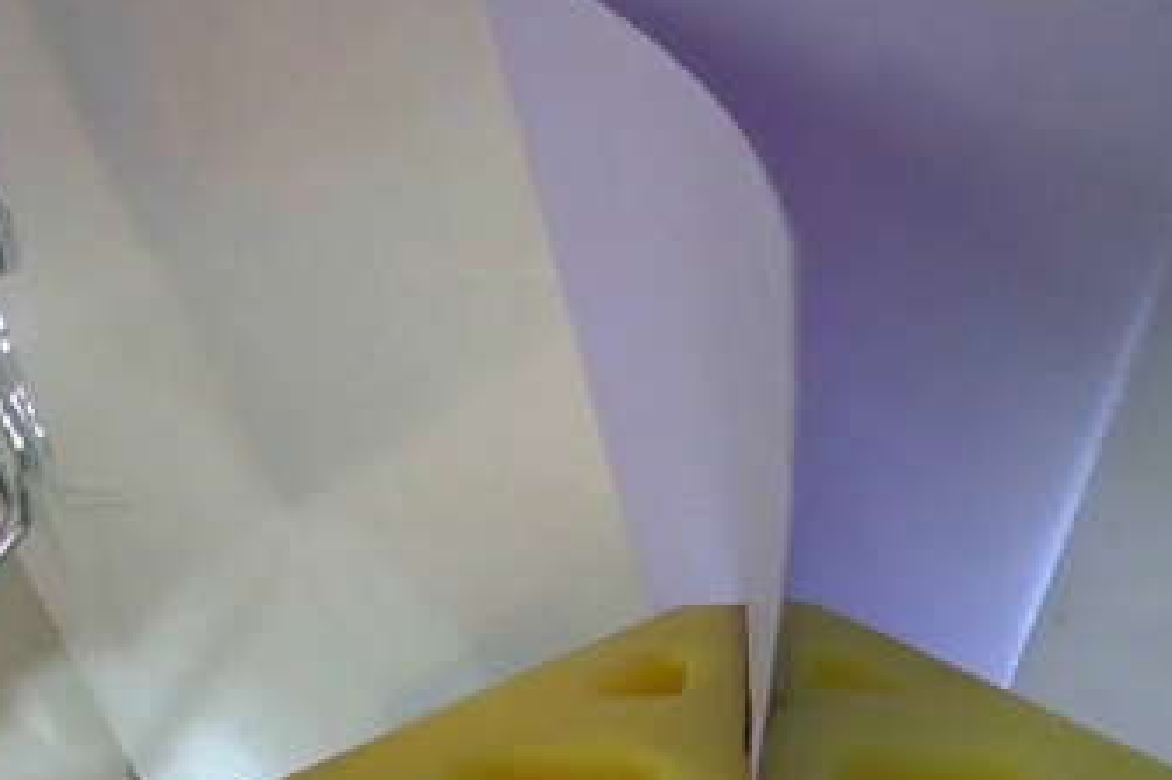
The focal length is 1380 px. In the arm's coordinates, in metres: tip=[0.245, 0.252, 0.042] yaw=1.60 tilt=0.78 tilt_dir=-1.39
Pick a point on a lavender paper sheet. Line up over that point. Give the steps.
Lavender paper sheet: at (865, 218)
Spot straight below the gripper: (995, 469)
Gap right in the picture ≈ -0.014 m
Gap up in the picture ≈ 0.017 m
Picture right, in the arm's axes = (cos(yaw), sin(yaw)) = (cos(1.60), sin(1.60)) = (-0.029, 1.000)
Picture up, in the arm's axes = (-sin(yaw), cos(yaw)) = (-1.000, -0.029)
Move = gap right × picture right + gap up × picture up = -0.014 × (-0.029, 1.000) + 0.017 × (-1.000, -0.029) = (-0.017, -0.014) m
Goal = tip + move = (0.245, 0.252) + (-0.017, -0.014) = (0.228, 0.238) m
Length of the move = √((-0.017)² + (-0.014)²) = 0.022 m
Lined up already (within 0.02 m)? 0.022 ≥ 0.02, so no
